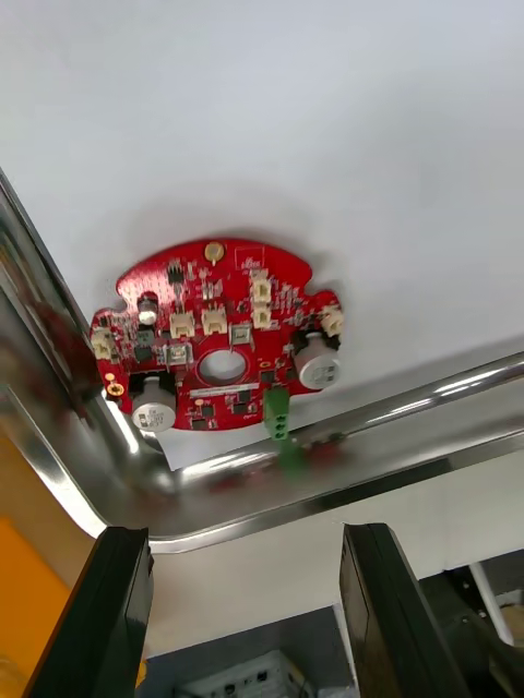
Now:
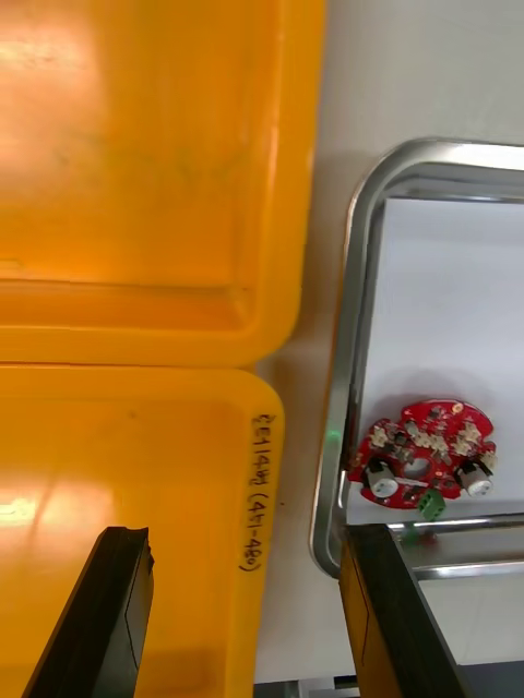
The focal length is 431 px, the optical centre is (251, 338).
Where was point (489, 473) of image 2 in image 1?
[336, 343]
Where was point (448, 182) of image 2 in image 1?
out of view
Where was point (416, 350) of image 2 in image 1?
[109, 171]
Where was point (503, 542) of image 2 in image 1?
[422, 431]
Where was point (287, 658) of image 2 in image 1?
[206, 619]
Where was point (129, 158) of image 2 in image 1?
out of view
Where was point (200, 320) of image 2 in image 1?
out of view
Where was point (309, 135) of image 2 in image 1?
out of view
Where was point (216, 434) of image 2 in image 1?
out of view
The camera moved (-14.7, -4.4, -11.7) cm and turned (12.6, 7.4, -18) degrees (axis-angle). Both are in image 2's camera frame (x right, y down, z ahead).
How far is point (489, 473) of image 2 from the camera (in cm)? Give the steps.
Same point in image 1: (336, 343)
Lens distortion: small
Without the rotation = (336, 343) rotated by (-12.6, -7.4, 18) degrees = (261, 455)
Parallax in x = 261 - 489 = -228 px
Pixels from centre = 261 - 251 = 10 px
Depth = (focal length * move right - pixels from centre * move ahead) / parallax = (431 * (-14.7) - 10 * (-11.7)) / (-228) = (-6335.7 - (-117)) / (-228) = -6218.7 / (-228) = 27.3 cm
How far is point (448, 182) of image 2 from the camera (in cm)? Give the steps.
Same point in image 1: out of view, so can't triangulate
Estimated depth ≈ 21.6 cm
